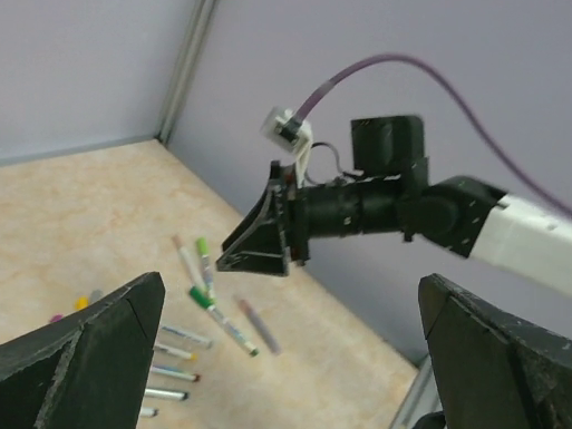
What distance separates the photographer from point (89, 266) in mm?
621

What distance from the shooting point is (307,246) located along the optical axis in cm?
44.8

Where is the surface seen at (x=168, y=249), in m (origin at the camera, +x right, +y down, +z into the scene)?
(-0.192, 0.057, 0.715)

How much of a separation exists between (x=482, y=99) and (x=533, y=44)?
94mm

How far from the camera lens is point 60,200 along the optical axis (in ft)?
2.27

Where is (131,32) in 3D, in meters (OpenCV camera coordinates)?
(-0.272, -0.318, 0.772)

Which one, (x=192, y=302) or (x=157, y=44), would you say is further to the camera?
(x=157, y=44)

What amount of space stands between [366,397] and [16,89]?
2.352 ft

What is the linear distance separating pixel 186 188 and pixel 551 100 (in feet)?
2.07

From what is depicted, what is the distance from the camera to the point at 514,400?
0.08 metres

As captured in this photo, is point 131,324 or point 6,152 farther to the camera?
point 6,152

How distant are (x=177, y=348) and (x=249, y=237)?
0.23 meters

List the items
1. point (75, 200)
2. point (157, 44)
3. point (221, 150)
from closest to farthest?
point (75, 200) → point (157, 44) → point (221, 150)

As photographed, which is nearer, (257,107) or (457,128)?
(457,128)

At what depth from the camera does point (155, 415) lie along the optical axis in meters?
0.50

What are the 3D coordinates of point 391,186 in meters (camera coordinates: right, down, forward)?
(0.105, -0.027, 0.433)

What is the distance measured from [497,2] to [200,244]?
576 millimetres

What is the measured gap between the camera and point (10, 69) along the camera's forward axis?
645 millimetres

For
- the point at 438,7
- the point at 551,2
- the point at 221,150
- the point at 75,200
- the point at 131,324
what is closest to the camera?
the point at 131,324

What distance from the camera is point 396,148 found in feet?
1.39

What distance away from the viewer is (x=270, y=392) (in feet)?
1.94

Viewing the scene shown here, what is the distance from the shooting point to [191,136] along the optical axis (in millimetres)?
966

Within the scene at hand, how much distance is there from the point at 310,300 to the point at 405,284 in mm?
178
